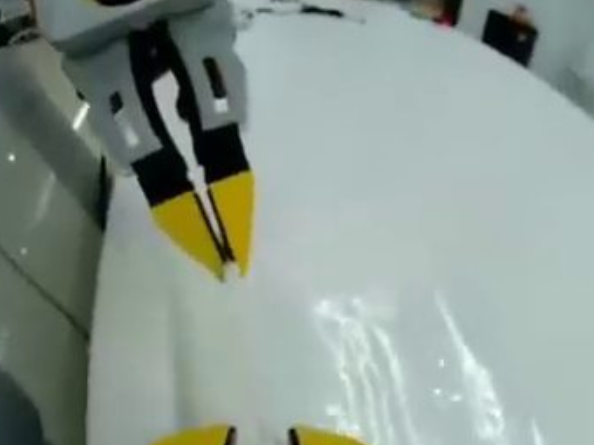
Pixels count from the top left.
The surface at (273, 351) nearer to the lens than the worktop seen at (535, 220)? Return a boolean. True
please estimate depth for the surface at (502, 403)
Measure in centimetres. 20.1
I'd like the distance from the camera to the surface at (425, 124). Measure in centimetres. 48.5
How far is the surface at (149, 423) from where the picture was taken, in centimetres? 16.7
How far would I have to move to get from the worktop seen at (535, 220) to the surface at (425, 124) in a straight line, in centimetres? 20.2
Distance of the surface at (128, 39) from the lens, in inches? 5.5
